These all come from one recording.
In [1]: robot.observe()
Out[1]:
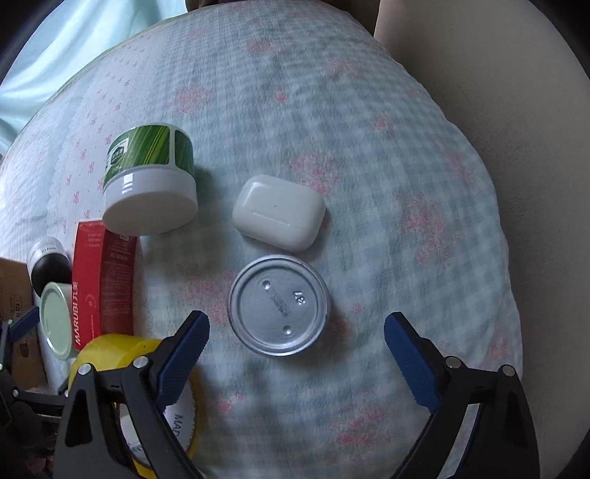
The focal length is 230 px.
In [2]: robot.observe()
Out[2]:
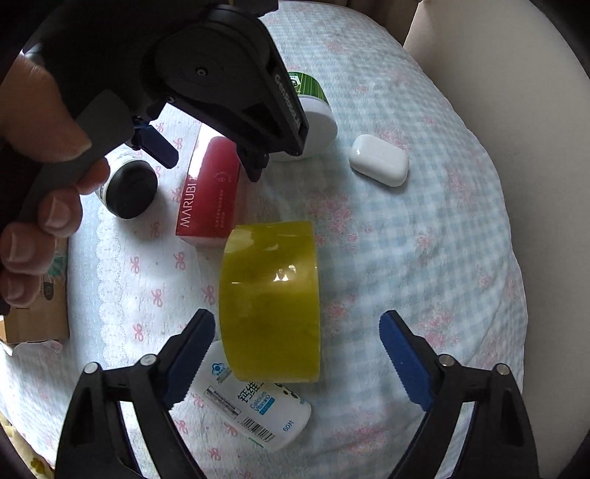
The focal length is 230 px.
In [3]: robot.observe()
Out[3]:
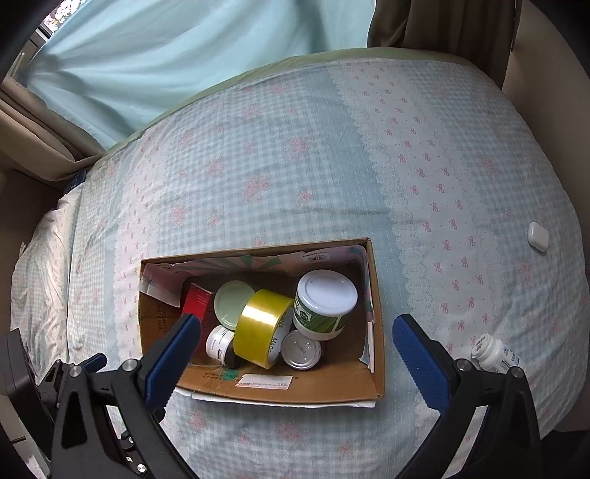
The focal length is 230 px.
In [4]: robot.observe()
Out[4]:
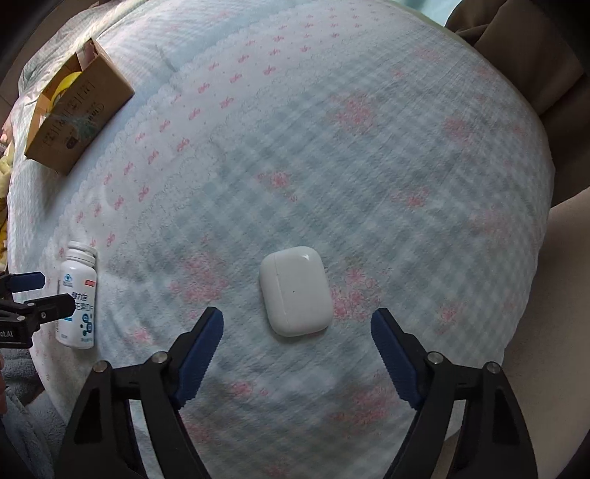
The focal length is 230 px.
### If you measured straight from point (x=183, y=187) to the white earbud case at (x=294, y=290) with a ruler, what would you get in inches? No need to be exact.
5in.

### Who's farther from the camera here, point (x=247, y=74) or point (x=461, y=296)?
Point (x=247, y=74).

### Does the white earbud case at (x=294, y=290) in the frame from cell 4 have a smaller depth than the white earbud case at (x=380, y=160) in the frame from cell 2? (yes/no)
Yes.

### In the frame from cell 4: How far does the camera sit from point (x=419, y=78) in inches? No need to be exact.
7in.

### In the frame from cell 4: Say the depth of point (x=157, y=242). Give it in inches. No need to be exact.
7in.

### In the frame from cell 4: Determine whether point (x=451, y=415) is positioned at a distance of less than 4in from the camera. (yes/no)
No.

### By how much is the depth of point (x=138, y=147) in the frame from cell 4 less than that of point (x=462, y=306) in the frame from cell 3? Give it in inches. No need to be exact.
3in.

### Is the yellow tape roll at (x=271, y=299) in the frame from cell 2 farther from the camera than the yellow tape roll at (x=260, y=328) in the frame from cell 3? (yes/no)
No.

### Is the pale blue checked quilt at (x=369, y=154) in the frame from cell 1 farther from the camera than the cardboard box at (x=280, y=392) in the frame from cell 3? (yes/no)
No.

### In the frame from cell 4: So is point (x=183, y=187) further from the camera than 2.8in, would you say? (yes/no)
Yes.

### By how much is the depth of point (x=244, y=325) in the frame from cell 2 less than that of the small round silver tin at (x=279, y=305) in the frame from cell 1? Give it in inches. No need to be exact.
1in.

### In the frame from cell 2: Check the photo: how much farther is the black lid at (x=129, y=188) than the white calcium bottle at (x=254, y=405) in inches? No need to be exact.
1in.

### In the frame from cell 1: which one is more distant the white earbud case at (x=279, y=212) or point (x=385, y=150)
Point (x=385, y=150).

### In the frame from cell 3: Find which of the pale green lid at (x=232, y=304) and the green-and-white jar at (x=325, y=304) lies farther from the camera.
The pale green lid.

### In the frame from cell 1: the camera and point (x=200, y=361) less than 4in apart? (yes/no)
No.

